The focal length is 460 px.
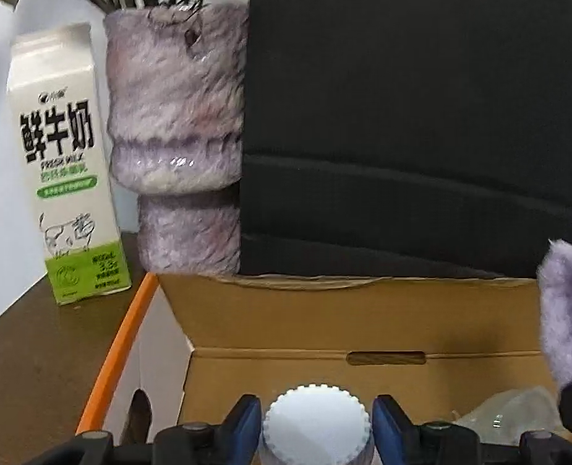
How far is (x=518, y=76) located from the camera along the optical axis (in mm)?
257

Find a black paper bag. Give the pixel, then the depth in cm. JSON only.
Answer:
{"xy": [431, 91], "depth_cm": 28.3}

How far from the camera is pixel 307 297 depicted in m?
0.30

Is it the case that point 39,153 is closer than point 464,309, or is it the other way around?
point 464,309

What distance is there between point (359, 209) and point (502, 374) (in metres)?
0.16

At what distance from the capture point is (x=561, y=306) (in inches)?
5.79

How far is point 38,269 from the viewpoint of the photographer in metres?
0.63

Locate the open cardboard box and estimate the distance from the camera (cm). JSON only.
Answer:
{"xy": [258, 338], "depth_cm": 31.8}

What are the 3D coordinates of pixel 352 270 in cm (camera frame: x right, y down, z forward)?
(5.1, 2.9, 34.8)

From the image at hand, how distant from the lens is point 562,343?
0.458 ft

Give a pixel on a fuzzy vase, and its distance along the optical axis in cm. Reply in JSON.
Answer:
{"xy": [178, 128], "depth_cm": 32.8}

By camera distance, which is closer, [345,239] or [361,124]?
[361,124]

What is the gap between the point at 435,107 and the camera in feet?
0.94

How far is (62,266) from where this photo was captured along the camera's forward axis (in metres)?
0.37

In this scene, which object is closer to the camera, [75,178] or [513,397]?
[513,397]

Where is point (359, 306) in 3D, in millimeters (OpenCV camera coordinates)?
(49, 49, 302)

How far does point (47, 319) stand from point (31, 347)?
38mm

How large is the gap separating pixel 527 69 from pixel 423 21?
0.07 metres

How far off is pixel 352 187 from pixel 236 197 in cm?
11.1

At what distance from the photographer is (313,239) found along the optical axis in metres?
0.35

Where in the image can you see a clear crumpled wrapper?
(512, 413)

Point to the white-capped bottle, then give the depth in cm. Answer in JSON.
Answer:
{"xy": [317, 447], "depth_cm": 12.0}

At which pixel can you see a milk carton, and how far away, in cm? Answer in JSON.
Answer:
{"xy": [64, 159], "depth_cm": 33.4}
